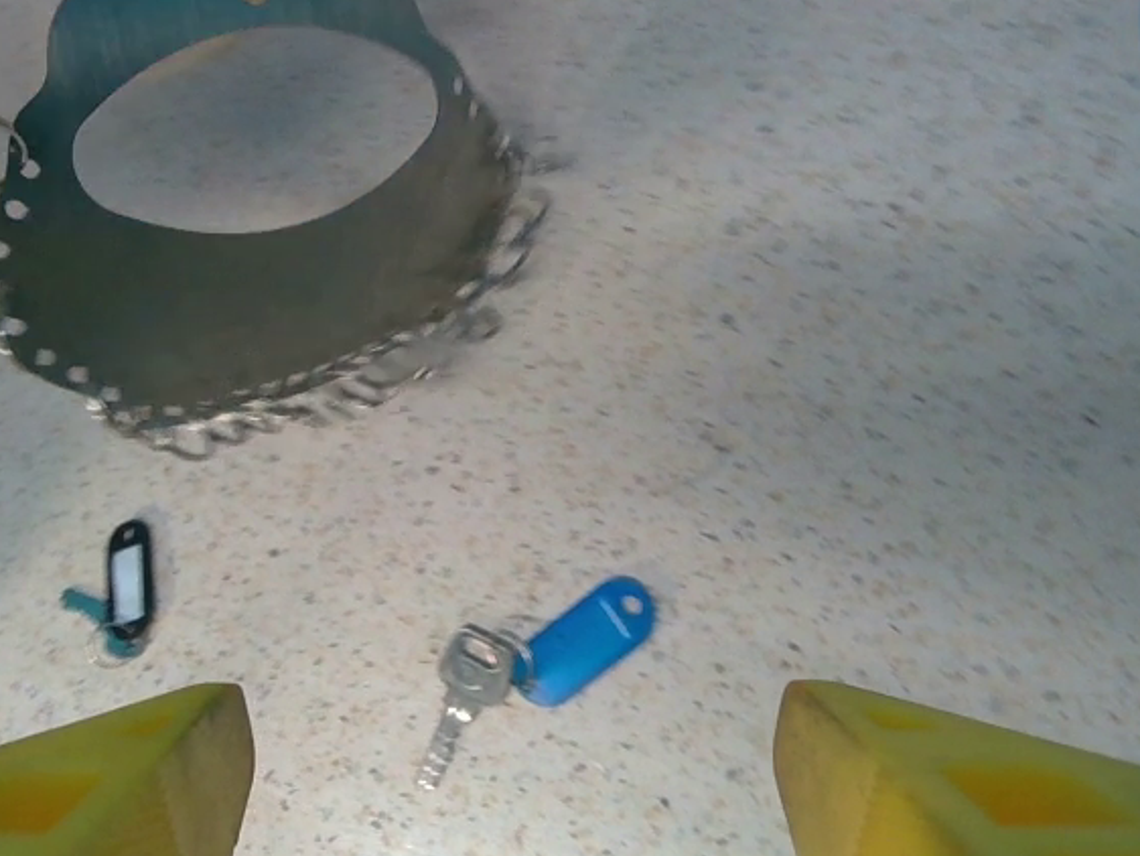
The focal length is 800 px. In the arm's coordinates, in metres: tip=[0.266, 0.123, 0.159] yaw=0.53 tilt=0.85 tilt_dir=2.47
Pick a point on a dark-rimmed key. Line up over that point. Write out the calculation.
Dark-rimmed key: at (128, 583)
Spot straight below the gripper: (711, 700)
Gap right in the picture ~ -0.223 m
Gap up in the picture ~ 0.044 m
Picture right, in the arm's axes = (cos(yaw), sin(yaw)) = (cos(0.53), sin(0.53)) = (0.863, 0.506)
Picture up, in the arm's axes = (-sin(yaw), cos(yaw)) = (-0.506, 0.863)
Move = gap right * picture right + gap up * picture up = -0.223 * (0.863, 0.506) + 0.044 * (-0.506, 0.863) = (-0.215, -0.075) m
New position = tip + move = (0.266, 0.123) + (-0.215, -0.075) = (0.051, 0.048) m
Length of the move = sqrt((-0.215)**2 + (-0.075)**2) = 0.228 m
Lined up before moving (within 0.02 m)? 0.228 >= 0.02, so no
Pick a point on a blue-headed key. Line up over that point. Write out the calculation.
Blue-headed key: at (589, 639)
Spot straight below the gripper: (711, 700)
Gap right in the picture ~ -0.034 m
Gap up in the picture ~ 0.017 m
Picture right, in the arm's axes = (cos(yaw), sin(yaw)) = (cos(0.53), sin(0.53)) = (0.863, 0.506)
Picture up, in the arm's axes = (-sin(yaw), cos(yaw)) = (-0.506, 0.863)
Move = gap right * picture right + gap up * picture up = -0.034 * (0.863, 0.506) + 0.017 * (-0.506, 0.863) = (-0.038, -0.003) m
New position = tip + move = (0.266, 0.123) + (-0.038, -0.003) = (0.228, 0.120) m
Length of the move = sqrt((-0.038)**2 + (-0.003)**2) = 0.038 m
Lined up before moving (within 0.02 m)? 0.038 >= 0.02, so no
